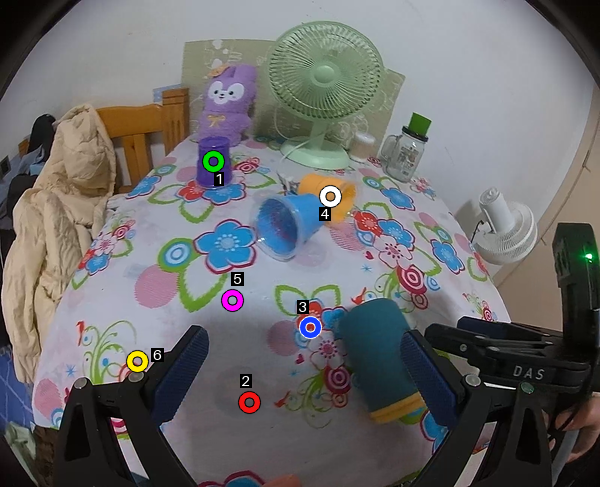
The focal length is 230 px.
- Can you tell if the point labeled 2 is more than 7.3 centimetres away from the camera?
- Yep
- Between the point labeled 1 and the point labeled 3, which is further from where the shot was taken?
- The point labeled 1
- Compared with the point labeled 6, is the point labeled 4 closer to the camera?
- Nope
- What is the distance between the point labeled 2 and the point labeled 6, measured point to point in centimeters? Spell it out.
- Eleven centimetres
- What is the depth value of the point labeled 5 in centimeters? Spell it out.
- Twenty-three centimetres
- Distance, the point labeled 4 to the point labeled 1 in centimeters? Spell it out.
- Twenty centimetres
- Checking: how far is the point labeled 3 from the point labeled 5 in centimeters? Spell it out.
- Nine centimetres
